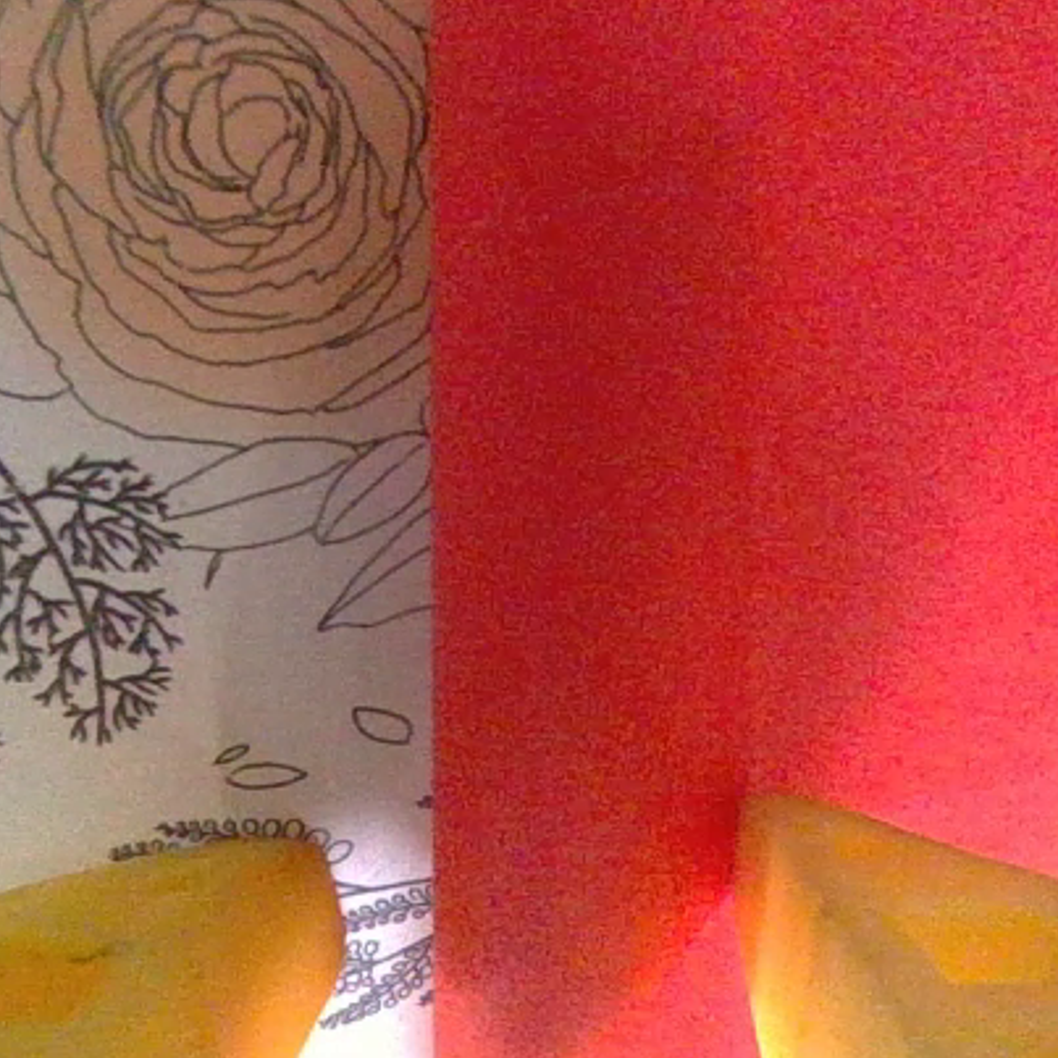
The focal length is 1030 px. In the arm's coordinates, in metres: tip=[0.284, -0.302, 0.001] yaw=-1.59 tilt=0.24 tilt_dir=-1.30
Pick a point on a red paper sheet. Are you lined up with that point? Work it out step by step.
Red paper sheet: at (883, 232)
Going straight down, the gripper lands at: (511, 851)
Offset right in the image: about 0.029 m
Offset up in the image: about 0.055 m
Image right, in the arm's axes = (cos(yaw), sin(yaw)) = (cos(-1.59), sin(-1.59)) = (-0.019, -1.000)
Image up, in the arm's axes = (-sin(yaw), cos(yaw)) = (1.000, -0.019)
Move = offset right * image right + offset up * image up = 0.029 * (-0.019, -1.000) + 0.055 * (1.000, -0.019) = (0.054, -0.030) m
New position = tip + move = (0.284, -0.302) + (0.054, -0.030) = (0.338, -0.332) m
Length of the move = sqrt(0.054^2 + (-0.030)^2) = 0.062 m
Lined up (within 0.02 m)? 0.062 >= 0.02, so no
